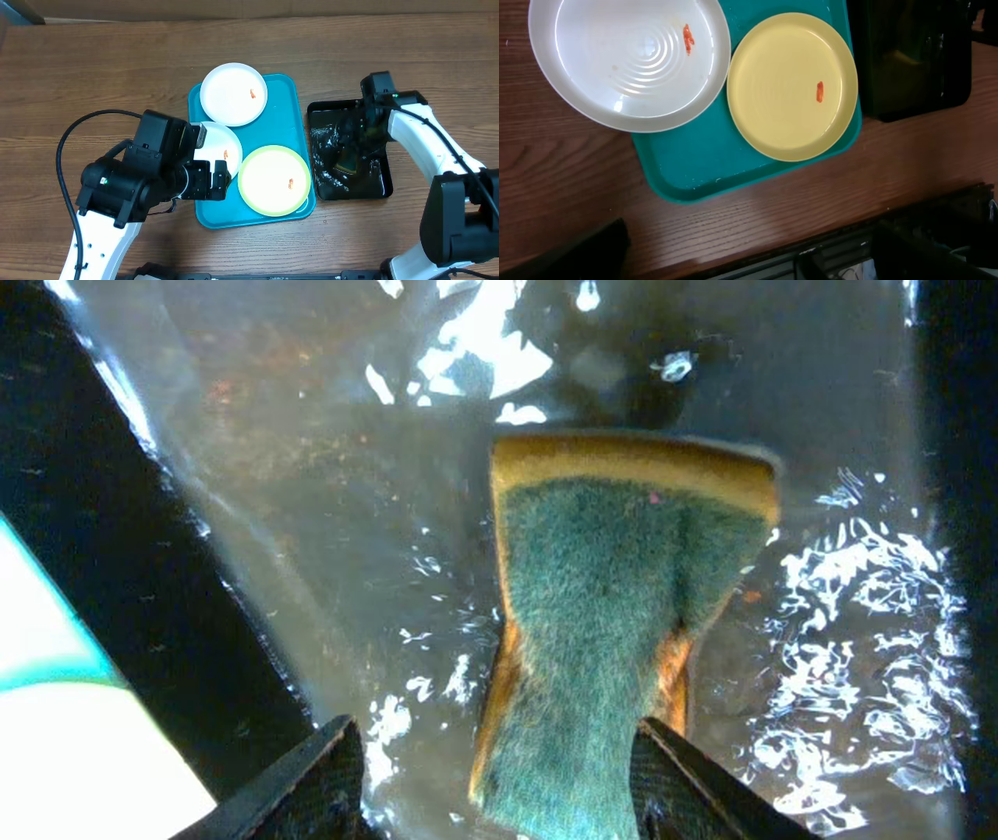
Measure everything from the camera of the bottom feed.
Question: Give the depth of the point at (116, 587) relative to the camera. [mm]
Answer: I'd say 118 mm.

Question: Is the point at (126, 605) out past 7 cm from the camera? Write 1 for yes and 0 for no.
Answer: 1

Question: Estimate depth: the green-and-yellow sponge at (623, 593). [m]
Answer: Estimated at 0.110 m.

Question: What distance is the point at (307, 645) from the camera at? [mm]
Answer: Roughly 150 mm from the viewpoint.

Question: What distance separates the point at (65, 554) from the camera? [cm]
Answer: Looks like 11.1 cm.

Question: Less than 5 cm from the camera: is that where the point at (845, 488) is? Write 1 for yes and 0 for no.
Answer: 0

